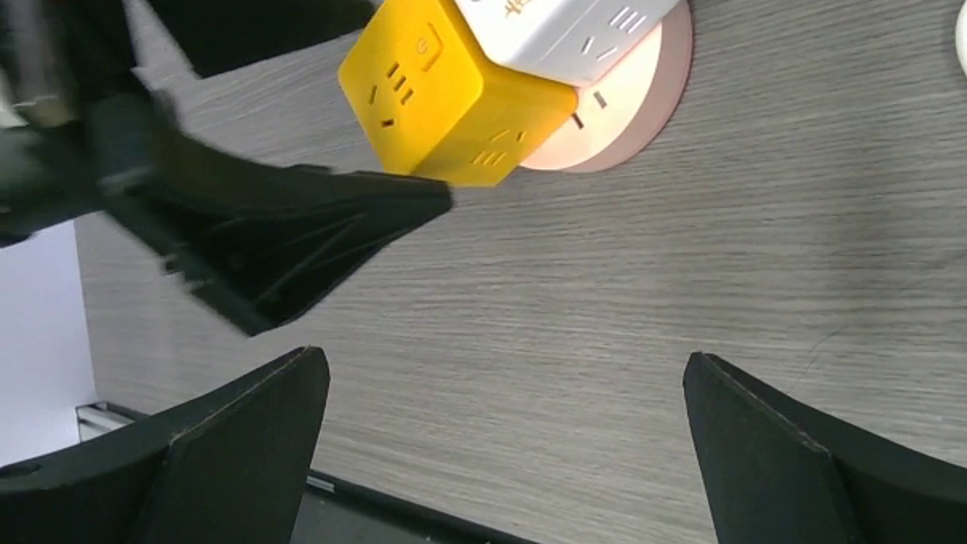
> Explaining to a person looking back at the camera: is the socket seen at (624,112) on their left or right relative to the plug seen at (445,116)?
left
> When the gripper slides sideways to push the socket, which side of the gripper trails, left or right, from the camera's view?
left
